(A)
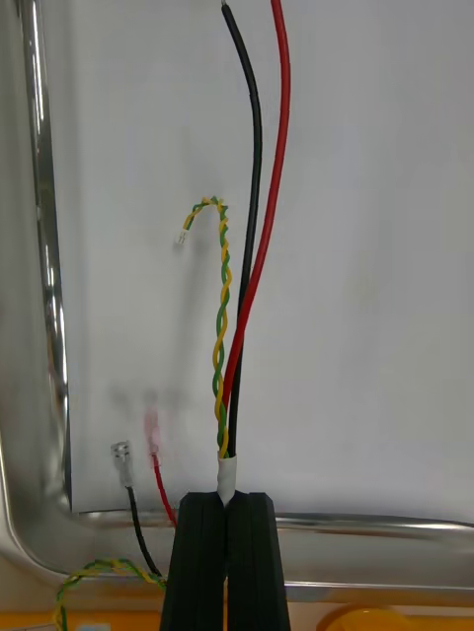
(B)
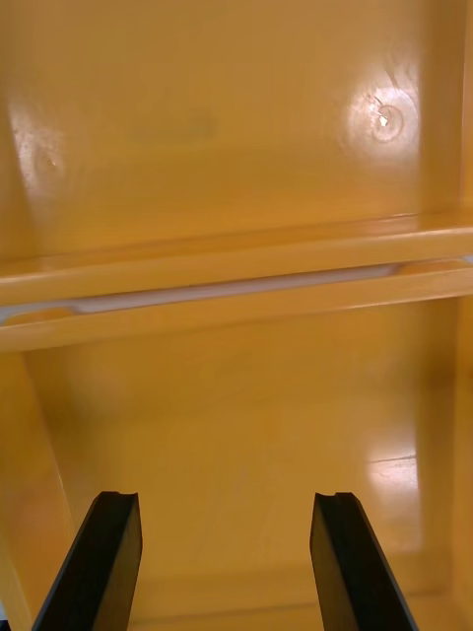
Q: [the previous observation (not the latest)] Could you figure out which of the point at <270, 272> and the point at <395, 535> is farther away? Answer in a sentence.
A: It's the point at <395, 535>.
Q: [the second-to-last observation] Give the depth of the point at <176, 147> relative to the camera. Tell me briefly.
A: Depth: 13.6 centimetres.
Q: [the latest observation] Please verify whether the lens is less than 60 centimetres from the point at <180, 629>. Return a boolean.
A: true
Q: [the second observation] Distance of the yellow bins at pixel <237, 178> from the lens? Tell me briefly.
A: About 24.4 centimetres.
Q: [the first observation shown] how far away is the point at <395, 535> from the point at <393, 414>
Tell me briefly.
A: About 6.2 centimetres apart.
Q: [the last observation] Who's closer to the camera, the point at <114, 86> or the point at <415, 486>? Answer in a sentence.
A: The point at <114, 86> is the nearer one.
